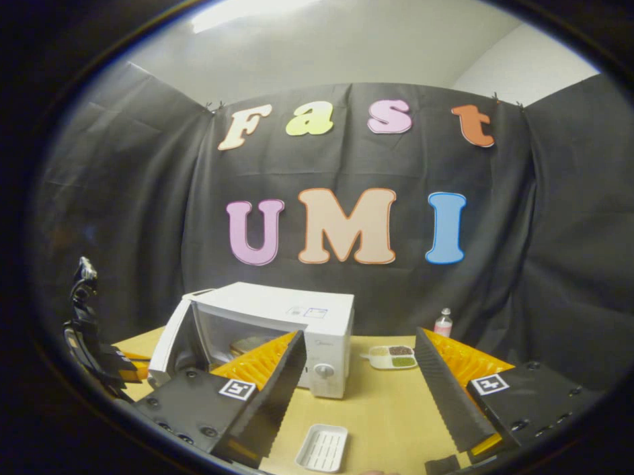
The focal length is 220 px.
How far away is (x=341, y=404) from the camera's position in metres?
0.37

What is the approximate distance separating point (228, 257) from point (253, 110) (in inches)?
34.40

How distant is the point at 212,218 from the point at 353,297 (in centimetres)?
75.8

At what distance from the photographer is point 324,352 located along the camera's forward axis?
1.239 ft

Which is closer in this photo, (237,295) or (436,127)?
(237,295)

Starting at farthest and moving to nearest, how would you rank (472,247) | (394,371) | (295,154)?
(295,154) > (472,247) > (394,371)

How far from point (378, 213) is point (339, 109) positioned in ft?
1.97

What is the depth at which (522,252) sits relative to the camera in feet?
2.02

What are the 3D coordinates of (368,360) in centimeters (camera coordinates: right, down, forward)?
(14.6, 45.7, 58.3)

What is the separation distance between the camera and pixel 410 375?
1.521 feet

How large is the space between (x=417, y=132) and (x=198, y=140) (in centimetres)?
117.1

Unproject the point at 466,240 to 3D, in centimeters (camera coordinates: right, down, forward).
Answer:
(58.2, 0.9, 70.1)

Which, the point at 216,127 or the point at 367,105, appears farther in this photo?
the point at 216,127

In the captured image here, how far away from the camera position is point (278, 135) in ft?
2.93

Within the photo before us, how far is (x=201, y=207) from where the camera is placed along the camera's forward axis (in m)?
0.97

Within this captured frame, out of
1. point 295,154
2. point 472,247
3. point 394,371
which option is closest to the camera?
point 394,371

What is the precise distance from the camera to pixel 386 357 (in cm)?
57.3

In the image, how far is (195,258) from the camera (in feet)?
3.15

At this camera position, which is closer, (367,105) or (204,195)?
(367,105)

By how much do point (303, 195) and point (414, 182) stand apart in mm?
442

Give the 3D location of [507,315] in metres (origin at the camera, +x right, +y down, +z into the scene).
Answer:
(0.822, 0.401, 0.609)

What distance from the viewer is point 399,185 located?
0.76 m

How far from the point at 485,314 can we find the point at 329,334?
2.496ft
